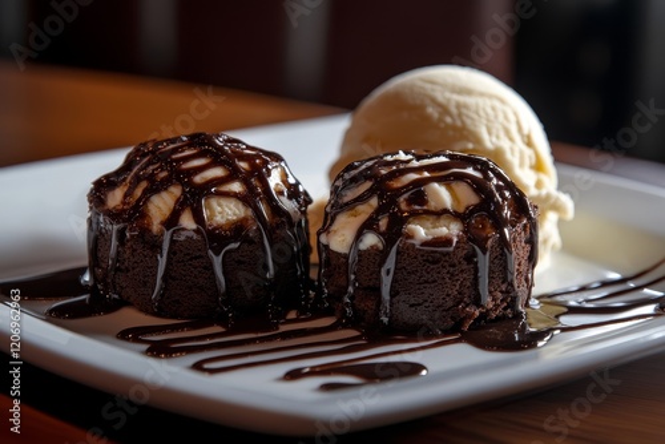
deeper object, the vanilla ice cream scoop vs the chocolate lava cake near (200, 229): the vanilla ice cream scoop
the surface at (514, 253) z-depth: 40cm
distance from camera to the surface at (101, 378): 35cm
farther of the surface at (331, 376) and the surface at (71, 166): the surface at (71, 166)
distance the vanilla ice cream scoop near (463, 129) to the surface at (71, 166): 14cm
